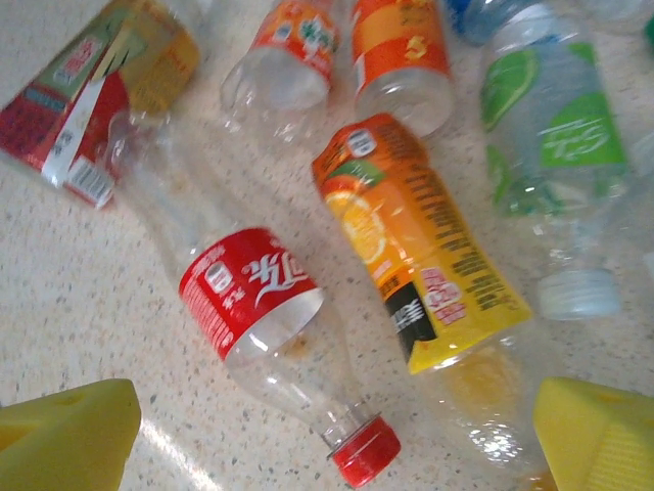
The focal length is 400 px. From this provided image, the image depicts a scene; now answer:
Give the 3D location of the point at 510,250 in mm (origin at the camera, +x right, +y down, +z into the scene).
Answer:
(107, 0, 233)

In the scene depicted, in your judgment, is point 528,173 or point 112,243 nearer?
point 528,173

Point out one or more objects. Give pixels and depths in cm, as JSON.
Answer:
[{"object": "green-label bottle", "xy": [552, 134], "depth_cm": 19.1}, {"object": "orange-label bottle", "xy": [419, 257], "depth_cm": 18.0}]

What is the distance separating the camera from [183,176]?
0.778 ft

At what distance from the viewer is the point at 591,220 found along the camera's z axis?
0.601 ft

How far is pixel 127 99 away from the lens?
9.94 inches

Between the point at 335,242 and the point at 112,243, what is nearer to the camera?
the point at 335,242

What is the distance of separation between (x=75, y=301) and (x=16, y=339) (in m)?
0.045

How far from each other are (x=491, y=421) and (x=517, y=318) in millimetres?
44

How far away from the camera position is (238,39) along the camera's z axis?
320 mm

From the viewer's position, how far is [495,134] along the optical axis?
0.708 ft

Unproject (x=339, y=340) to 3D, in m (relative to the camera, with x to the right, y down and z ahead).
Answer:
(0.006, 0.052, 0.230)

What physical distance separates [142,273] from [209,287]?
3.96 inches

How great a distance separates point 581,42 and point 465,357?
0.175 metres

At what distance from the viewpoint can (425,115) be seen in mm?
231

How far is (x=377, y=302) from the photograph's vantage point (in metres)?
0.235

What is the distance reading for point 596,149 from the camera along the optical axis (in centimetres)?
18.5

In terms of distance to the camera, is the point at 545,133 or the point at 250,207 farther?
the point at 250,207
